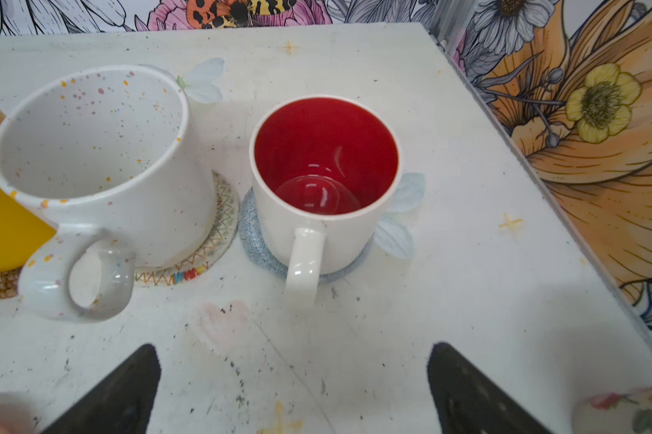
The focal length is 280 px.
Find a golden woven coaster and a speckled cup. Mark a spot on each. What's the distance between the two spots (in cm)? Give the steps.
Golden woven coaster: pixel (198, 263), depth ≈ 20.1 cm
Speckled cup: pixel (92, 152), depth ≈ 18.3 cm
Gap in the image plane ≈ 9.6 cm
Depth gap = 20.1 − 18.3 = 1.8 cm
Distance = √(gap in the image plane² + depth gap²) = √(9.6² + 1.8²) = 9.8 cm
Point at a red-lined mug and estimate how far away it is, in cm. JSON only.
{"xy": [325, 151], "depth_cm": 20.5}
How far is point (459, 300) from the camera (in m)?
0.199
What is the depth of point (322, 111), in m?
0.180
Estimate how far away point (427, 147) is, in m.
0.277
